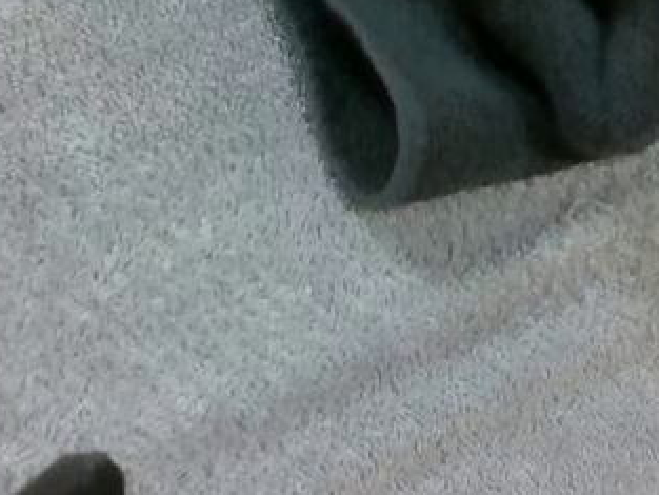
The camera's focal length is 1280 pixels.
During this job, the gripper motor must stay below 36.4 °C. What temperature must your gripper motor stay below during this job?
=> It must stay below 36.4 °C.
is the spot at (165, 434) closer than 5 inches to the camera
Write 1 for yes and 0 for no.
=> 0
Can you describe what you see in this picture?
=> A dark, bluish-grey piece of folded fabric lies at the top right of a pale grey, carpet-like surface, and a small dark tip, probably part of the gripper, shows at the bottom left.
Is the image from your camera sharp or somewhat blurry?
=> The image is somewhat blurry, with soft edges and little fine detail.
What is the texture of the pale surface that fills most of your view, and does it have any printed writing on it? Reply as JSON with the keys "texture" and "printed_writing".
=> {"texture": "fuzzy, short pile", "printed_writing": false}
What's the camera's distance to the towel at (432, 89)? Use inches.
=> approximately 13.7 inches
